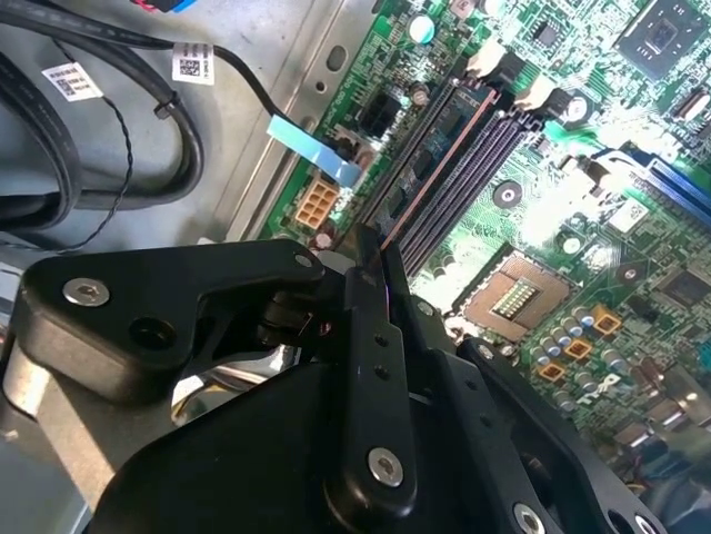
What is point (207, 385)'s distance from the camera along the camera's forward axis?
23.1 centimetres

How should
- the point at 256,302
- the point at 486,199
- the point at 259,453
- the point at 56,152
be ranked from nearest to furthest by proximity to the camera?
the point at 259,453 → the point at 256,302 → the point at 56,152 → the point at 486,199

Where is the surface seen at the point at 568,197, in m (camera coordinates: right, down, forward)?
(0.089, -0.029, 0.182)

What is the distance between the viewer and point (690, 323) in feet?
0.72

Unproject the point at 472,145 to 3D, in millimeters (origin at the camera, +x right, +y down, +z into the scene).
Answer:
(44, -45, 164)

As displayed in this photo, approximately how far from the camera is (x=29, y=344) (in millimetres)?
65

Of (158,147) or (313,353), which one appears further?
(158,147)

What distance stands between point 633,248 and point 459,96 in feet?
0.36

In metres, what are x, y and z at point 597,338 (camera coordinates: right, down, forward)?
(0.123, 0.037, 0.221)

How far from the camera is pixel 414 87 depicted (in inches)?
6.12

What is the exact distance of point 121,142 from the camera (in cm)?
18.2

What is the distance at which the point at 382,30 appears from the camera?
0.489ft

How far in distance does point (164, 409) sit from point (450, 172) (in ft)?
0.44

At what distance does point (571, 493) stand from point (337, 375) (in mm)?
49

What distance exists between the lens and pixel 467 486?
6.9 cm

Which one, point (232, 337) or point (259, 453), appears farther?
point (232, 337)

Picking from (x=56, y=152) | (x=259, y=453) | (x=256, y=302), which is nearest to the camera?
(x=259, y=453)

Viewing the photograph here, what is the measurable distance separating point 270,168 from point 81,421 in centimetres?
13.8

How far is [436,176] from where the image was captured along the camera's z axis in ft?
0.56

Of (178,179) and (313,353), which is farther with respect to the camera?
(178,179)

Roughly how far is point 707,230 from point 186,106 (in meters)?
0.23

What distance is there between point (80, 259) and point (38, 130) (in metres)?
0.10

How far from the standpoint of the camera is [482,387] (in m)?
0.09
